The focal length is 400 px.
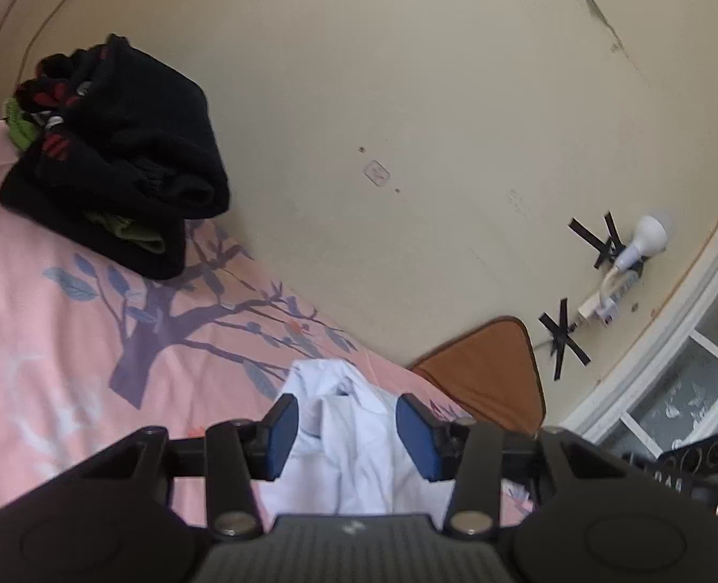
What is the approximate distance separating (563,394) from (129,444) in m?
0.92

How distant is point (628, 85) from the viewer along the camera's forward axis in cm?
53.9

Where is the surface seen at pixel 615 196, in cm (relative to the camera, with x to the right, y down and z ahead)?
(48.2, -18.3, 62.6)

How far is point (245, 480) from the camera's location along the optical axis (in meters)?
0.07

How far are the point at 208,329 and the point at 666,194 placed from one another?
0.89 m

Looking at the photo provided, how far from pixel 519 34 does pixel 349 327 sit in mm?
529

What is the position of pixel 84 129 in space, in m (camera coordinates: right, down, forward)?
(-0.200, -0.122, 0.224)

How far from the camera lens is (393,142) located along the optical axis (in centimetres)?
51.1

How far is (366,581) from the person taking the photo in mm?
46

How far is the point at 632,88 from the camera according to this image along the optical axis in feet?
1.78

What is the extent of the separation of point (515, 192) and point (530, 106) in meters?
0.14

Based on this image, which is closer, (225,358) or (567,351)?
(225,358)

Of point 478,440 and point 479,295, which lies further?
point 479,295

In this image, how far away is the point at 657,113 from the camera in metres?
0.57

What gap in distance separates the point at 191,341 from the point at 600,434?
92.1 cm

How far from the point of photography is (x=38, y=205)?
0.22 m

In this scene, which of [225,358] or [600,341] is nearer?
[225,358]

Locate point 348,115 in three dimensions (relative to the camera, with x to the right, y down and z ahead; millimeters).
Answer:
(-13, -228, 484)

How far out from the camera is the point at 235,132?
18.14 inches

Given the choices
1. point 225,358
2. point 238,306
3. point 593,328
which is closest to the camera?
point 225,358

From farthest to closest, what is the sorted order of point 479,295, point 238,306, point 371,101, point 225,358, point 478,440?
point 479,295 → point 371,101 → point 238,306 → point 225,358 → point 478,440

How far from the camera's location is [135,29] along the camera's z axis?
364mm

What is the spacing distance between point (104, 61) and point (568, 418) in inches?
41.94
